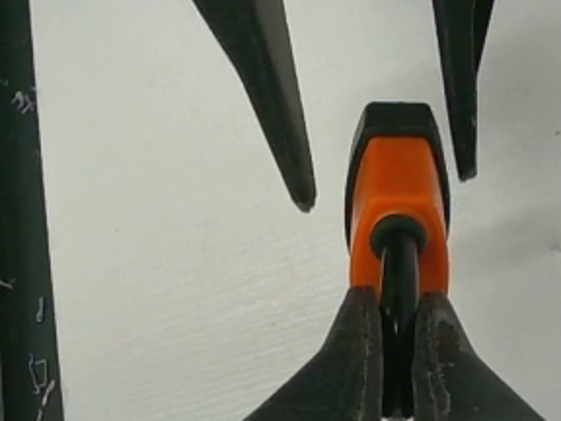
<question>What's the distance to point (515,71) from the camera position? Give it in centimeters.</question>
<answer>Its depth is about 35.5 centimeters.</answer>
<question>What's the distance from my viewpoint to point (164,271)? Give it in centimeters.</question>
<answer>That's 37.9 centimeters.</answer>
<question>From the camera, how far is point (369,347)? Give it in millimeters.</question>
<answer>Close to 109 millimeters.</answer>
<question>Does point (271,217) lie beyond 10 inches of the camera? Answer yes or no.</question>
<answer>yes</answer>
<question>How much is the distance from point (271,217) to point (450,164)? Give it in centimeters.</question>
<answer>Roughly 8.9 centimeters.</answer>
